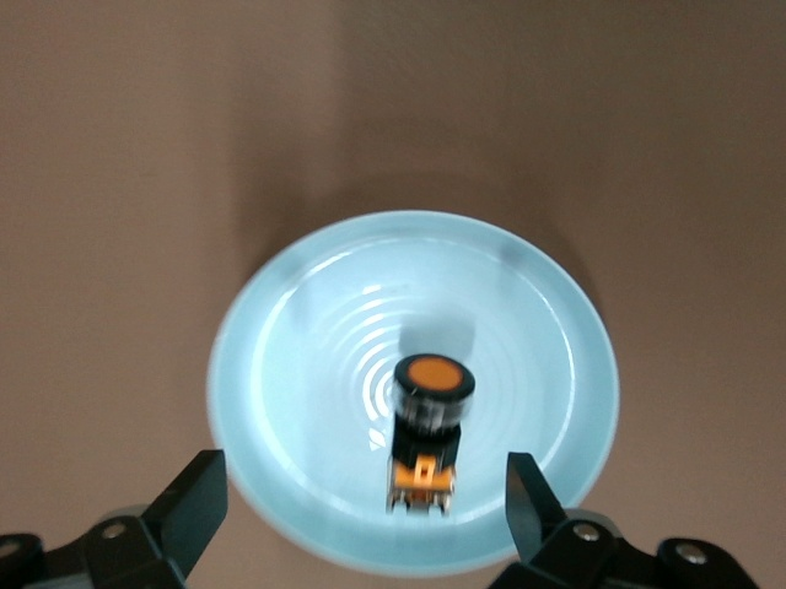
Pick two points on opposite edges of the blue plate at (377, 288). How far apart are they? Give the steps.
True span ≈ 18.4 cm
Edge pixels: (256, 510), (565, 274)
Span in pixels = √((565 - 256)² + (510 - 274)²) = 389 px
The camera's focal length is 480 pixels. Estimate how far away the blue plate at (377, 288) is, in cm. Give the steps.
Distance = focal length × true span / span in pixels = 480 × 18.4 / 389 = 22.7 cm
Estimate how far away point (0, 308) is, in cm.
22.9
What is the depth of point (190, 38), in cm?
19.3
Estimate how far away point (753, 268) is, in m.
0.211
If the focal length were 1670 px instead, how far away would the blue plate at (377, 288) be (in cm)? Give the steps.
Distance = focal length × true span / span in pixels = 1670 × 18.4 / 389 = 79.0 cm
